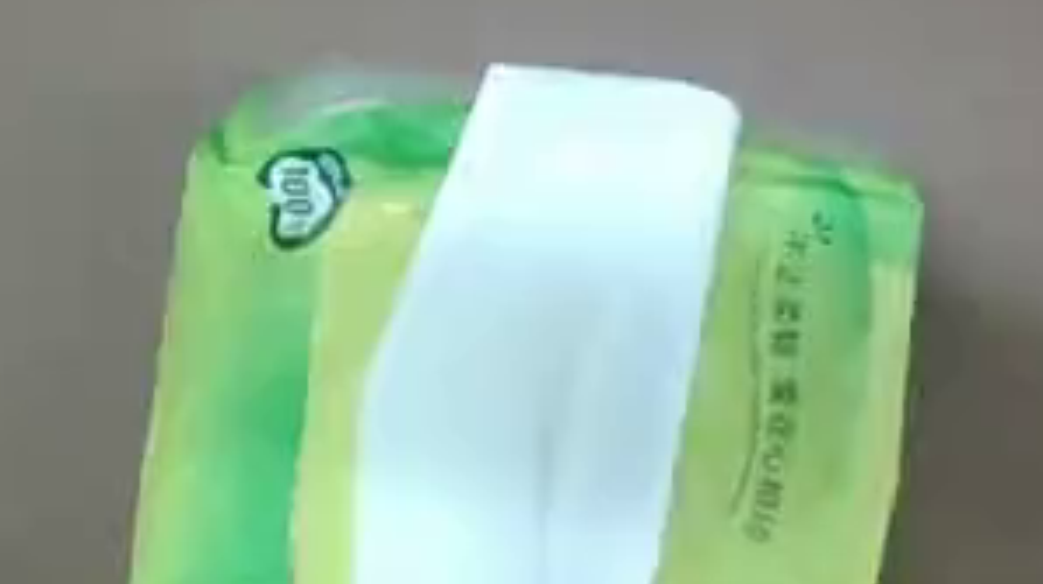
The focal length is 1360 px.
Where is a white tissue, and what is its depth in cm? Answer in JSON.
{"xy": [540, 410], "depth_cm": 16.6}
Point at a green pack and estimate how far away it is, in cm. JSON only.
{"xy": [243, 519], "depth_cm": 18.3}
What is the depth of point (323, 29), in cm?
23.6
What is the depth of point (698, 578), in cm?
17.6
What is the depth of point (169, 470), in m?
0.189
